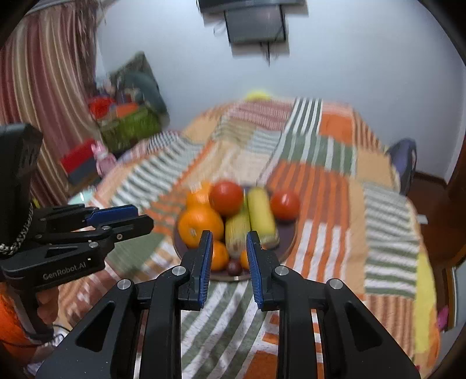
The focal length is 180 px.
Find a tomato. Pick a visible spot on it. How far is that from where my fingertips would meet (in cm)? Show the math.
Where the fingertips would meet: pixel (229, 243), depth: about 12.9 cm
Tomato: pixel (284, 201), depth: about 24.5 cm
Ahead = object depth - fingertip depth = 24.5 - 12.9 = 11.6 cm
Right of the fingertips: about 7.8 cm
Down from the fingertips: about -2.4 cm
Straight-line distance = sqrt(ahead^2 + right^2 + down^2) = sqrt(11.6^2 + 7.8^2 + (-2.4)^2) = 14.2 cm
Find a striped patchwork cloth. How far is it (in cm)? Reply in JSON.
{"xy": [314, 147], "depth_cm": 41.3}
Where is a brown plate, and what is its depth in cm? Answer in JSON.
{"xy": [287, 231], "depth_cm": 24.7}
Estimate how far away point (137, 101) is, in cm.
129.1
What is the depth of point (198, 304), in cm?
6.4
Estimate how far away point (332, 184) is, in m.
0.31
